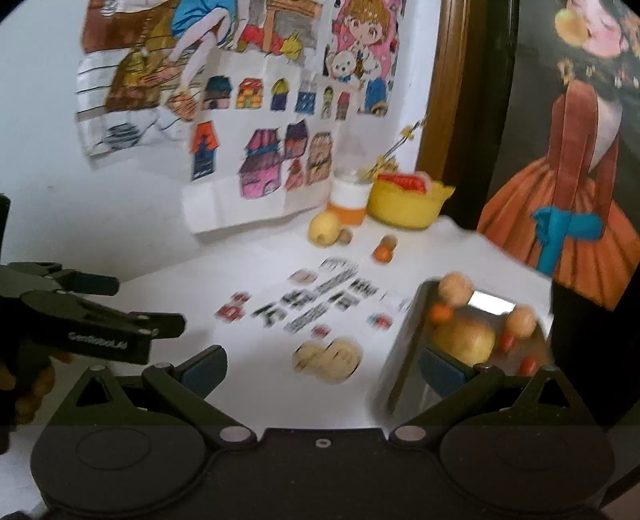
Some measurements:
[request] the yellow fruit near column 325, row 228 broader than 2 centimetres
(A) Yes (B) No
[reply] A
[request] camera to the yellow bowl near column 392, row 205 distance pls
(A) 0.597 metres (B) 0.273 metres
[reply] A
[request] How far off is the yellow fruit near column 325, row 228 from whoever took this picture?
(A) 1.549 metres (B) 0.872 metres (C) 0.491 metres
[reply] C
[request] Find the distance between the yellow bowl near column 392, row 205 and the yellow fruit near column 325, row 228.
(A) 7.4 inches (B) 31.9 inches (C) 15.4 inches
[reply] A
